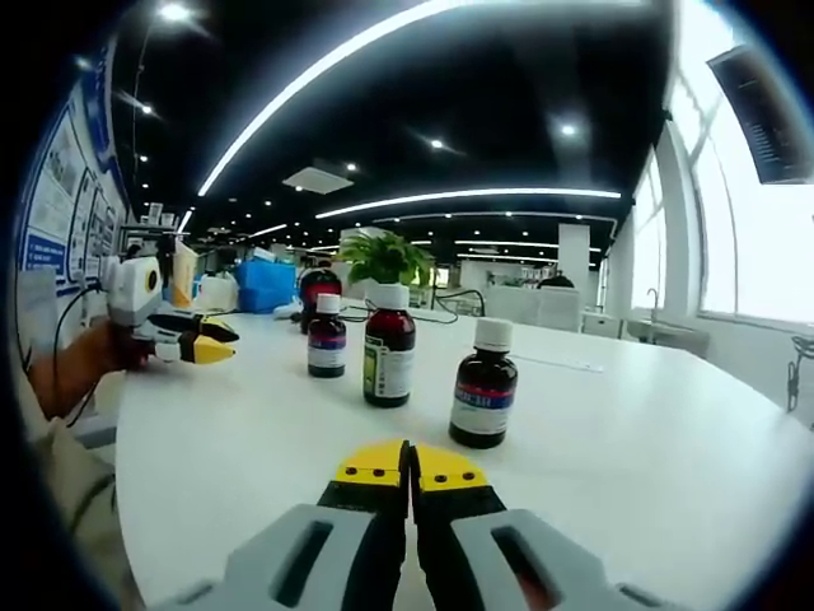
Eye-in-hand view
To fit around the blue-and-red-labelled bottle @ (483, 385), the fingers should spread 4.7 centimetres.
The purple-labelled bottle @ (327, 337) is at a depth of 30.2 centimetres.
